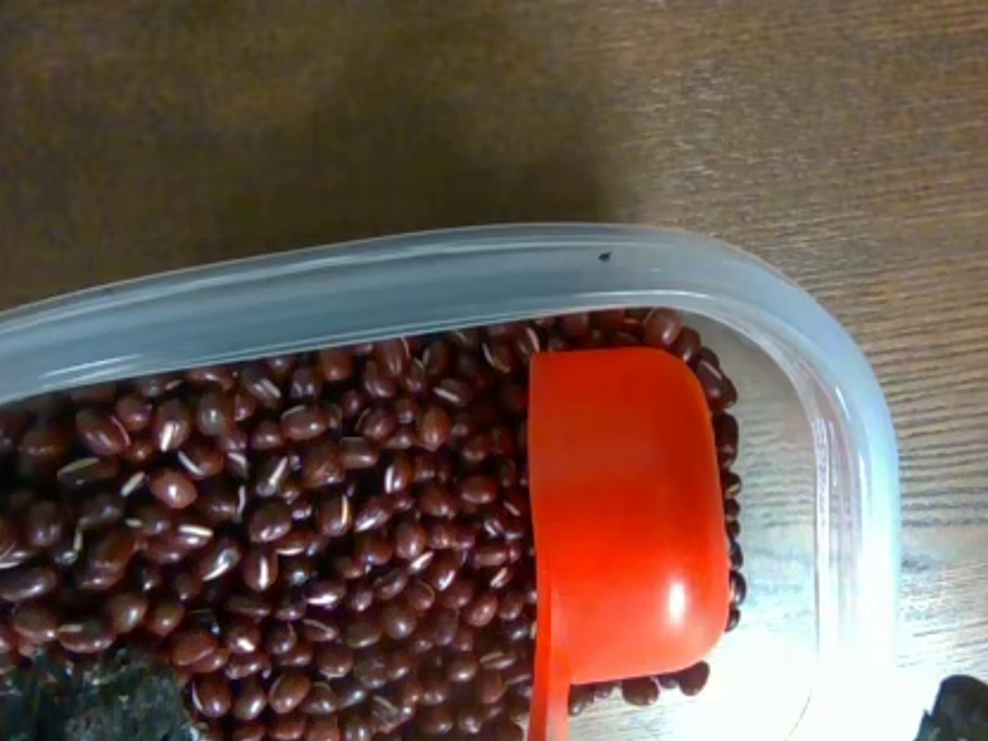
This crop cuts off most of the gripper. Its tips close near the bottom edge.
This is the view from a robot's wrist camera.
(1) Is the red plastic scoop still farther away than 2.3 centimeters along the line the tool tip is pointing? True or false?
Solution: True
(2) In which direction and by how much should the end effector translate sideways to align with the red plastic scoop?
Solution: Right by 1.0 centimeters
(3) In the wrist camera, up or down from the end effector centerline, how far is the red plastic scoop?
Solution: Up by 1.2 centimeters
